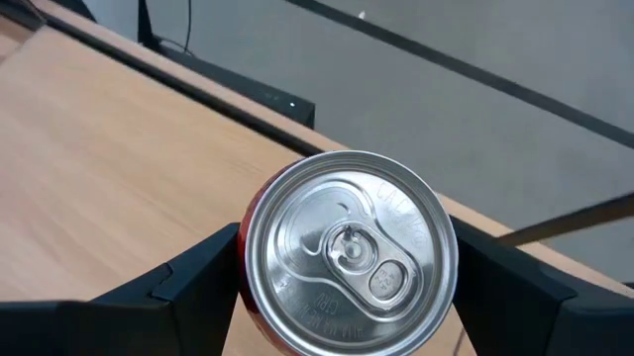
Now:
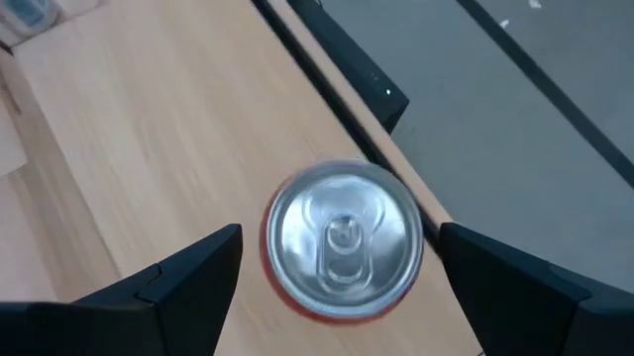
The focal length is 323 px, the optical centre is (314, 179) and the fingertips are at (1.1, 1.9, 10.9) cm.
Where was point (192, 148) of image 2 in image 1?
[107, 225]
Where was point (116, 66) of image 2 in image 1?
out of view
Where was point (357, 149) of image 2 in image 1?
[294, 153]
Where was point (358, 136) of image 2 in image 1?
[287, 143]
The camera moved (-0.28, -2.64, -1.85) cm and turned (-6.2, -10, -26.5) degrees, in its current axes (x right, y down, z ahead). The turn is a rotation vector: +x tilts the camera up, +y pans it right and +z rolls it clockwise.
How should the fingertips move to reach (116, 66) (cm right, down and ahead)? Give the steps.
Same point in image 1: out of view, so can't triangulate
Depth ≈ 27.0 cm
Right of the camera ≈ -16.7 cm
Down from the camera ≈ -9.6 cm
Offset = (right, down, depth) − fingertips = (-16.7, -9.6, 27.0) − (1.1, 1.9, 10.9) = (-17.8, -11.5, 16.1) cm
Would closing now pinch that exact spot? no
